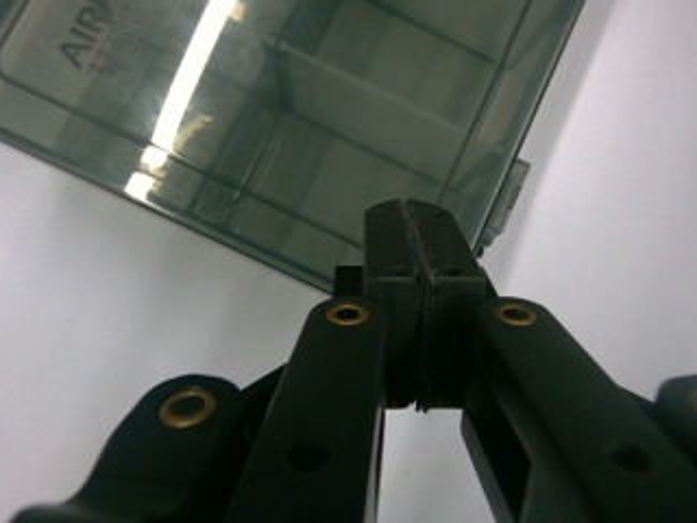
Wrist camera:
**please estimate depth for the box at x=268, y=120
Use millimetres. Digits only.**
159

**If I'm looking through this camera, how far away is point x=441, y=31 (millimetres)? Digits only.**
164

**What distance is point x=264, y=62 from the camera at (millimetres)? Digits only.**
161

